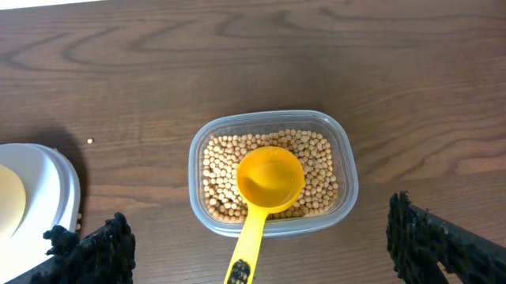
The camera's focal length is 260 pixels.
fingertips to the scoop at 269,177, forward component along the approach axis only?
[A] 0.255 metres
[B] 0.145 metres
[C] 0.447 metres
B
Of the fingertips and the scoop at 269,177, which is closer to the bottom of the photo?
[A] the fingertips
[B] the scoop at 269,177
A
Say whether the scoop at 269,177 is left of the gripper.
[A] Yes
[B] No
B
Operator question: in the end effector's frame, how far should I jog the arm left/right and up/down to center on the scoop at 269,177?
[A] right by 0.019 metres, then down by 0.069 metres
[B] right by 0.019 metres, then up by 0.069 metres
A
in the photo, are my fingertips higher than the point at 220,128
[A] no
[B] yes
A
